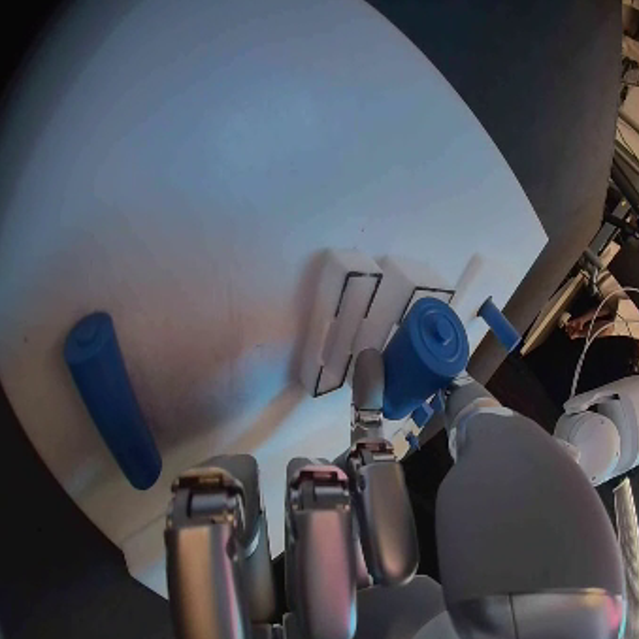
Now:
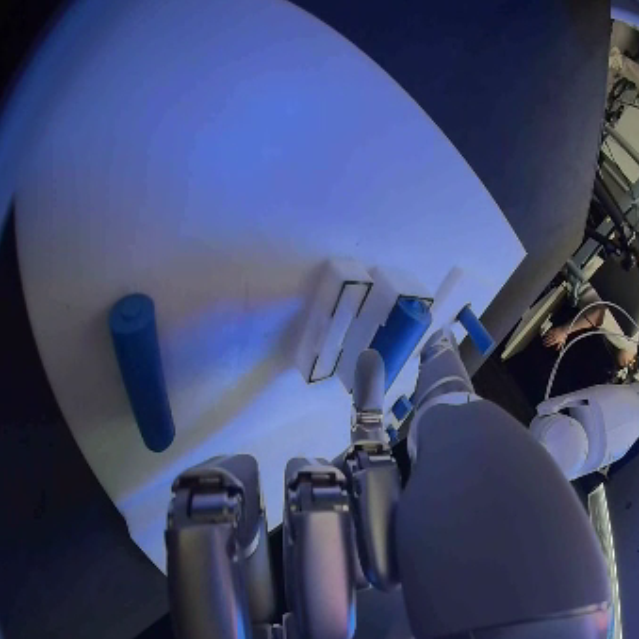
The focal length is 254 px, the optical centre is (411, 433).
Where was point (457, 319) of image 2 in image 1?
[478, 314]
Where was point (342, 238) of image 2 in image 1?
[342, 223]
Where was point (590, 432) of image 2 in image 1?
[622, 429]
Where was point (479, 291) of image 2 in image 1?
[501, 281]
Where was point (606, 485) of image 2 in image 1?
[631, 479]
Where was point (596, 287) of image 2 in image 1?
[615, 274]
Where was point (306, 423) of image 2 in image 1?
[318, 438]
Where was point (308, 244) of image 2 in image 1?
[300, 232]
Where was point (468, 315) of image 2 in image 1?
[490, 309]
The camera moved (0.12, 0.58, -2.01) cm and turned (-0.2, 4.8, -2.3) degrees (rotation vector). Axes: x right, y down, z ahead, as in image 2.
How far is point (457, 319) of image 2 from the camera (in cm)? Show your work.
In image 1: (478, 314)
Lens distortion: too large to triangulate
Depth by eye ~ 24.8 cm
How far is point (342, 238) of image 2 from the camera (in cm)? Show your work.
In image 1: (342, 223)
Lens distortion: too large to triangulate
Depth by eye ~ 9.4 cm
